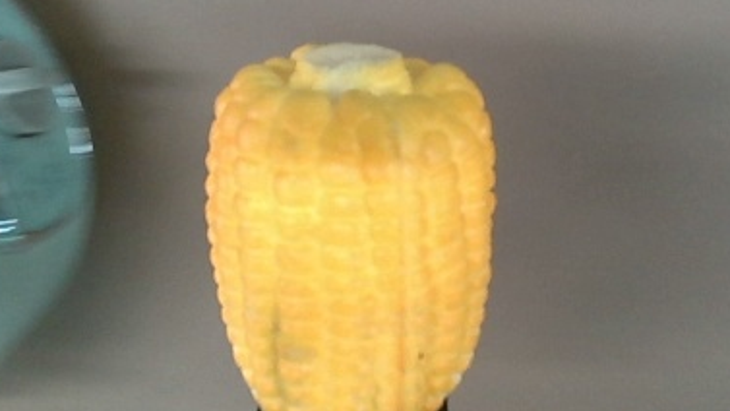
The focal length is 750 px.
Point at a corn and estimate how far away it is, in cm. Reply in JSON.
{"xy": [351, 161], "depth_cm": 11.4}
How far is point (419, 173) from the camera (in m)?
0.117
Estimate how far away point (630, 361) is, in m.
0.438
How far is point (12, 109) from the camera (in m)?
0.288
